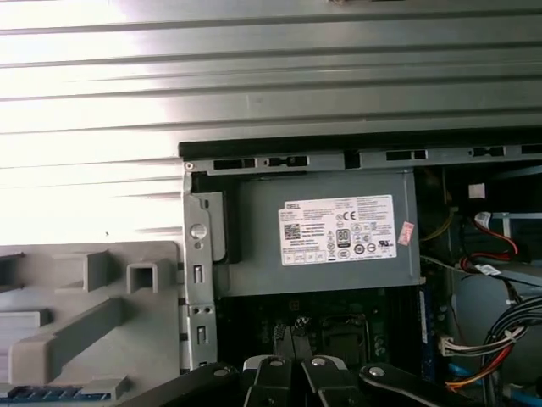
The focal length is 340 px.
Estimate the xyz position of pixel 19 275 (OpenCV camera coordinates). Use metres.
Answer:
(-0.276, 0.074, 0.366)

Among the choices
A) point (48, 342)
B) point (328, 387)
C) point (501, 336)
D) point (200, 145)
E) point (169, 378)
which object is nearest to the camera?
point (328, 387)

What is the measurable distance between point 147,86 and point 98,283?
0.22 metres

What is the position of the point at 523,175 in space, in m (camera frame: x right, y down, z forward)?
(0.209, -0.026, 0.273)

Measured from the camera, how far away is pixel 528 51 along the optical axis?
386 millimetres

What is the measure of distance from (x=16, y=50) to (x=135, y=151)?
182 millimetres

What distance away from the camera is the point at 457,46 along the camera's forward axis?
0.39m

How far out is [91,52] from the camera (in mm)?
382

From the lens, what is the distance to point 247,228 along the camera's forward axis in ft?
0.73

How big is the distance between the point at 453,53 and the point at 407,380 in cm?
40.4

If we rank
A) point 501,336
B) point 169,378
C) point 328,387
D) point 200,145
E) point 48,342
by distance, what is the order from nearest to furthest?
point 328,387 → point 200,145 → point 48,342 → point 501,336 → point 169,378

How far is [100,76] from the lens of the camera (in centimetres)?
38.1

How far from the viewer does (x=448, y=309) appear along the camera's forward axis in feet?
1.23

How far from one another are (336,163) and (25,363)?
251mm

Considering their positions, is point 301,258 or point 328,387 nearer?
point 328,387

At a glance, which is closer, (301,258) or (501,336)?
(301,258)

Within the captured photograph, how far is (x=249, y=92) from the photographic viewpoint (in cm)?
38.3

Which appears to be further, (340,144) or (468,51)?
(468,51)

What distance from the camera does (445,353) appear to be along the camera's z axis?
344 millimetres

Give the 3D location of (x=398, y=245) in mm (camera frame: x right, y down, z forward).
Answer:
(87, 25, 226)

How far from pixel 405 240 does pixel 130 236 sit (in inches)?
11.40

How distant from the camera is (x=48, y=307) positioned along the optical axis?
36.5cm

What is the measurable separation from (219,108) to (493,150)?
0.891 feet
